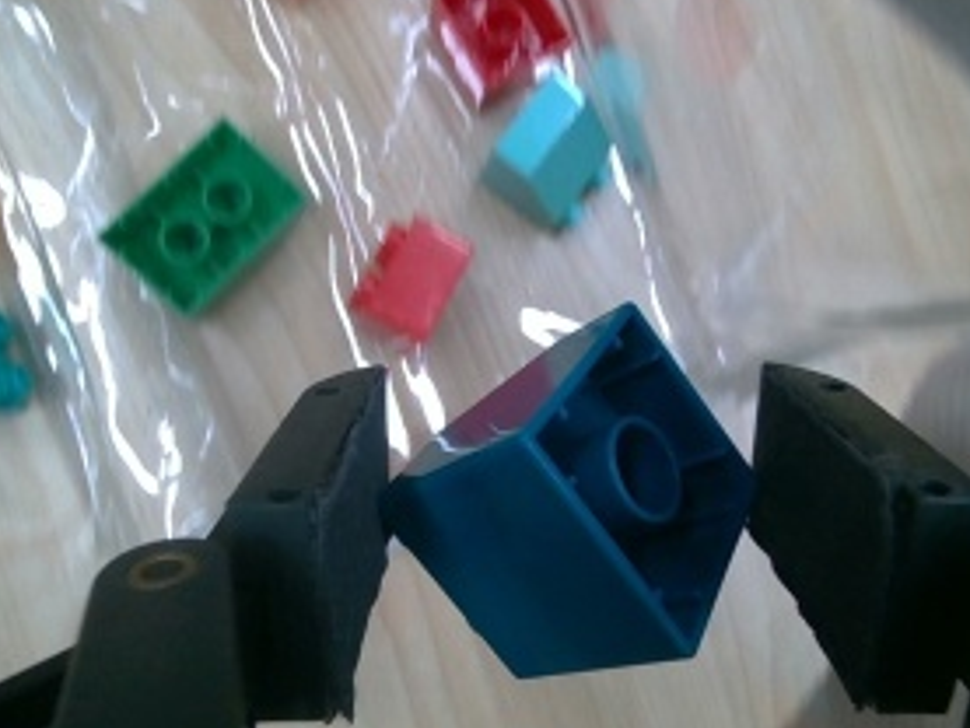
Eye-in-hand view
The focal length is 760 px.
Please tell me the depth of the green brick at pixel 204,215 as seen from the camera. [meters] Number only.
0.209

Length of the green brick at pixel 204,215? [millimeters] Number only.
47

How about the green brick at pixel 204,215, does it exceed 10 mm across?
Yes.

